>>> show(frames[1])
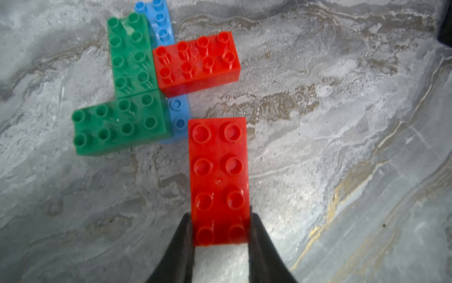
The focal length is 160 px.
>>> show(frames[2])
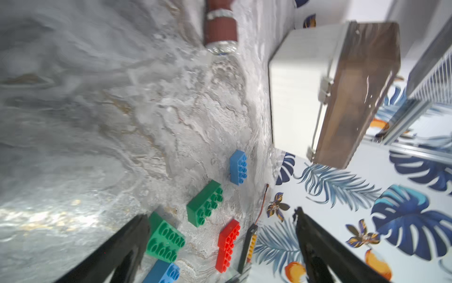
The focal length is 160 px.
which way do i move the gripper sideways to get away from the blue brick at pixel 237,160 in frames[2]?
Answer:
Left.
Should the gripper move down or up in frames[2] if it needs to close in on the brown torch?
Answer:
Up.
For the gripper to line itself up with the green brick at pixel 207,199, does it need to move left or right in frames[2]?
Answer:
Left.
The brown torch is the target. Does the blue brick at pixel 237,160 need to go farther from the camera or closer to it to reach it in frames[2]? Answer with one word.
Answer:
Closer.
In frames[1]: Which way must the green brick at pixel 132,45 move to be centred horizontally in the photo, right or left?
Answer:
Right.
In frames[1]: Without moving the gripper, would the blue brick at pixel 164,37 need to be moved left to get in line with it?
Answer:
No.
